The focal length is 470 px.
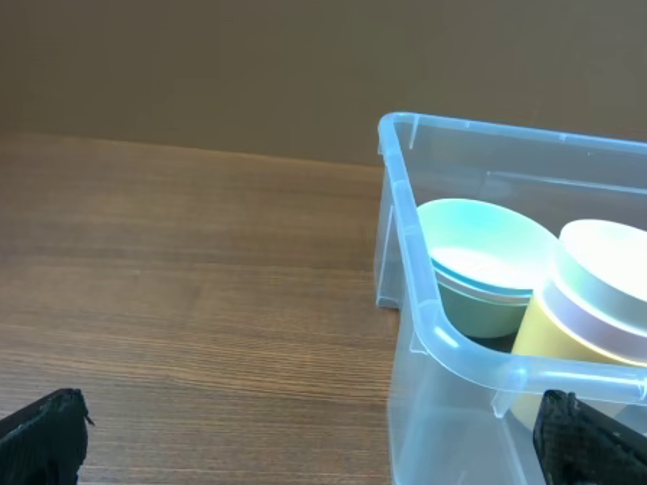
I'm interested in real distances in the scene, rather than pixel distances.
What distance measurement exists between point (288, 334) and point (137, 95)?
0.395 m

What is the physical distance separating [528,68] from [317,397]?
1.535 ft

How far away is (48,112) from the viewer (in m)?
0.585

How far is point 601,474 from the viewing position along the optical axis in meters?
0.075

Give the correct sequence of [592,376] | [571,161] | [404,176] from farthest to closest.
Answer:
[571,161] → [404,176] → [592,376]

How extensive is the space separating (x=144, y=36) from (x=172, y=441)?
18.14 inches

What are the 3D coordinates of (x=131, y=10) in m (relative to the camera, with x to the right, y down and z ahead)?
(-0.216, -0.261, 0.522)

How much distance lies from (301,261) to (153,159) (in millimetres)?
268

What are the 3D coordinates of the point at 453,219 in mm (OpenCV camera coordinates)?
(107, -19, 389)

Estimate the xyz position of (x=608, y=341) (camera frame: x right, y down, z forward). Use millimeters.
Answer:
(137, 48, 225)

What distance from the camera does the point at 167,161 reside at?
1.866 feet

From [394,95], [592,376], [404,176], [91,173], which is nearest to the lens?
[592,376]

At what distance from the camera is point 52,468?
0.083 metres

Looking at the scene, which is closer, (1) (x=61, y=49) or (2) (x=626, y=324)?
(2) (x=626, y=324)

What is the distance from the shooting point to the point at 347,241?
463 millimetres

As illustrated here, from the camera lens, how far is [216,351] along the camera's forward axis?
12.77 inches

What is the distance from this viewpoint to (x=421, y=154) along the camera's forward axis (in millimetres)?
386

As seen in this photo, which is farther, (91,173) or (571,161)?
(91,173)

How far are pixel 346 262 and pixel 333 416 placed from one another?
0.168 metres

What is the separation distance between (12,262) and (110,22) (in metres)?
0.308

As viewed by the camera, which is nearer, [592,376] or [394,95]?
[592,376]

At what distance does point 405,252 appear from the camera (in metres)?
0.212

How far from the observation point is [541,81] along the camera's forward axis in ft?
1.854
